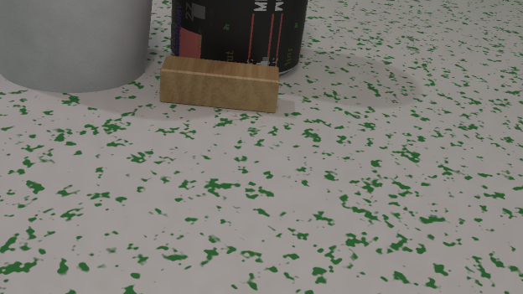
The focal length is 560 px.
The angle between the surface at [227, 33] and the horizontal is 90°.
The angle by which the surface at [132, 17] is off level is 86°.
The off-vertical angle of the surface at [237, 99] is 0°.
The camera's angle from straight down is 61°.
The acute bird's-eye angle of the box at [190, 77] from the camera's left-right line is 0°.
